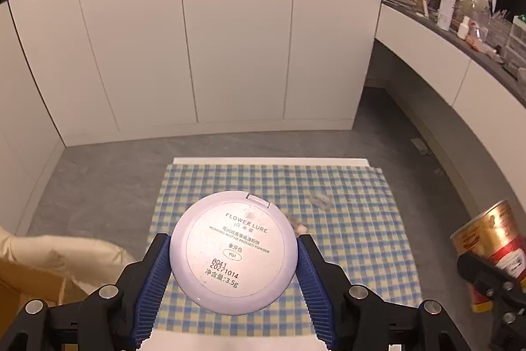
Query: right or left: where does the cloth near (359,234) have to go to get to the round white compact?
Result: left
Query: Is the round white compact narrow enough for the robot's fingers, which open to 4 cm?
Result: no
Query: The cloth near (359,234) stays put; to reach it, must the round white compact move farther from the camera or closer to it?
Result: farther
